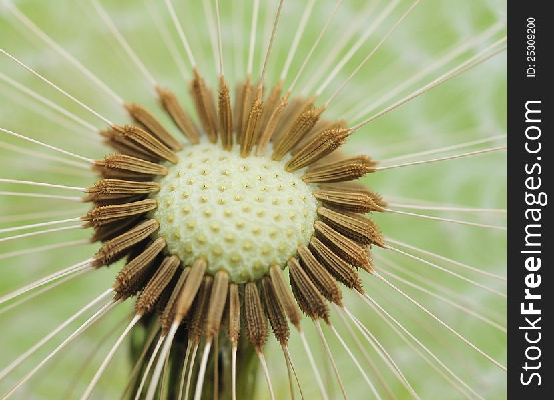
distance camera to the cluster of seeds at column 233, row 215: 4.4 centimetres
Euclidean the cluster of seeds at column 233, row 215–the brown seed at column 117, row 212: 0.6 centimetres
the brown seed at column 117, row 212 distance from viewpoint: 4.5 centimetres
